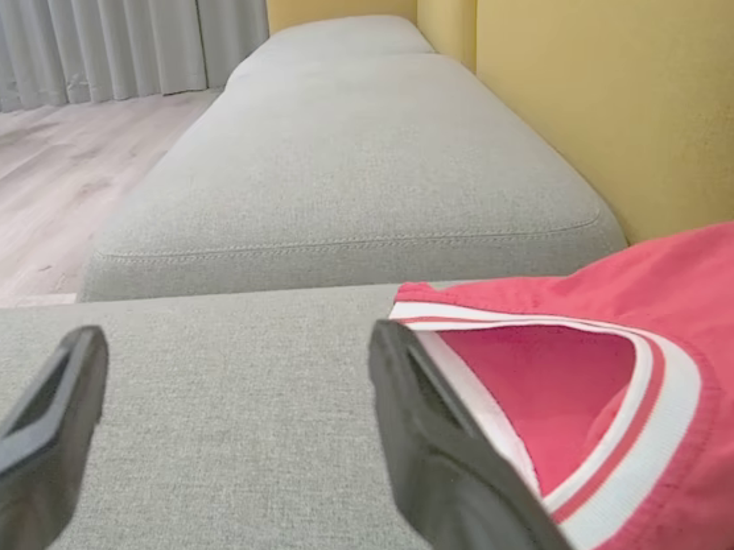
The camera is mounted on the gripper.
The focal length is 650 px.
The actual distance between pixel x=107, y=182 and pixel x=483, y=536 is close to 227.4 cm.
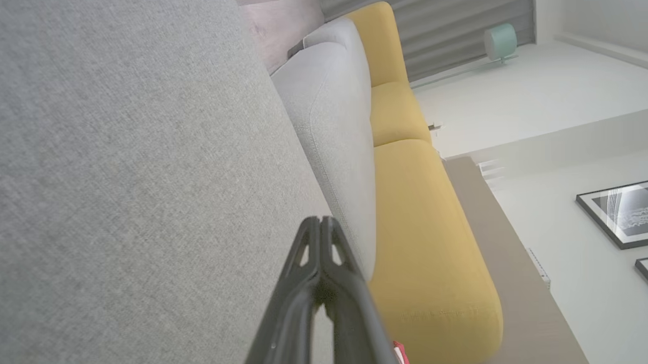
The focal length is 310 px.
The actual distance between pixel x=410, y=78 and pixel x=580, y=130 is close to 218.0 cm.
